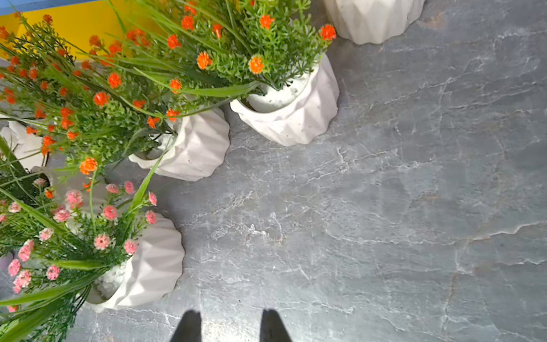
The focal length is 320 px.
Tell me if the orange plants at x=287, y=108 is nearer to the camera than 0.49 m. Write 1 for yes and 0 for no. 1
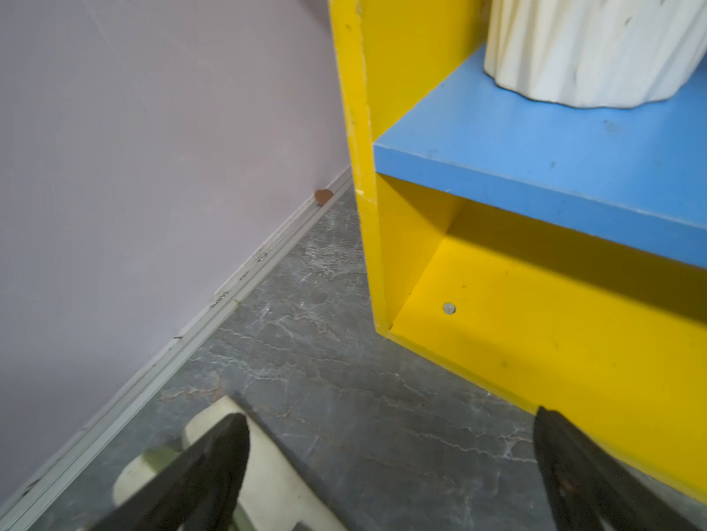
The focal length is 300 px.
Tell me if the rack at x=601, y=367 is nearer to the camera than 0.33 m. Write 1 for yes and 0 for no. 1
